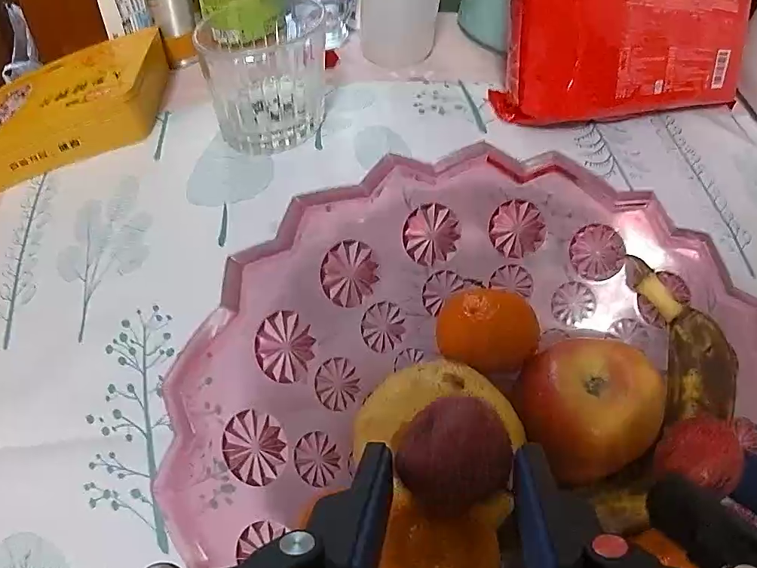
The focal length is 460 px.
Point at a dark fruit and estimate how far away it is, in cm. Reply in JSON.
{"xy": [455, 450], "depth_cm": 11.0}
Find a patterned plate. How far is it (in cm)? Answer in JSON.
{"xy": [333, 304], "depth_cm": 19.7}
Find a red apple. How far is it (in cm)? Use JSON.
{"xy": [589, 400], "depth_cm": 17.7}
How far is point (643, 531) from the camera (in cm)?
17.6
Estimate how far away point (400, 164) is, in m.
0.195
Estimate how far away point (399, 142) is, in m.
0.292
